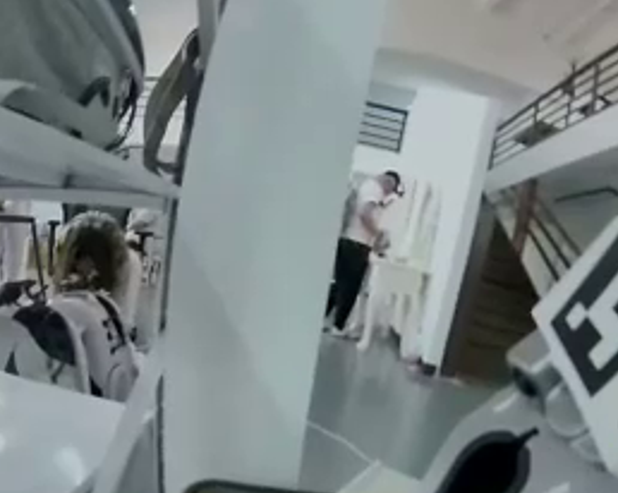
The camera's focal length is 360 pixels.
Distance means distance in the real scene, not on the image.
The distance from the spot at [597, 285] to the spot at [176, 484] is 0.600 metres.
The photo places the spot at [202, 391] at a depth of 0.477 metres.
The spot at [176, 484] sits 0.471 metres from the camera.
